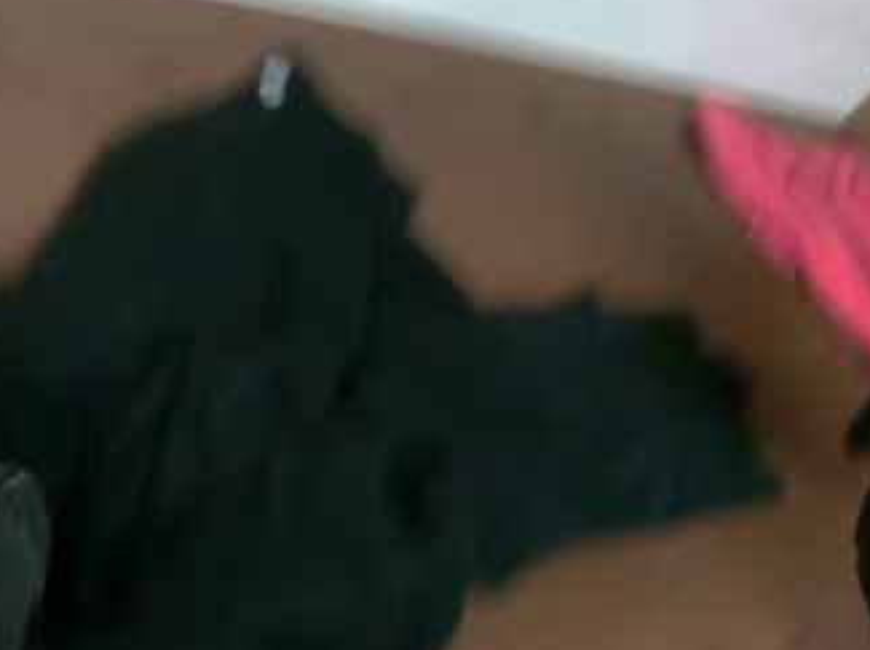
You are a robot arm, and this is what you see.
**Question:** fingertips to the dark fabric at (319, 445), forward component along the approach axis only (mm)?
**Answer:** Something like 230 millimeters.

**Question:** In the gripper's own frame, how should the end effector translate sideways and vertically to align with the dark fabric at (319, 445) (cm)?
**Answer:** The gripper should go 6.1 centimeters to the left and 19.3 centimeters down.

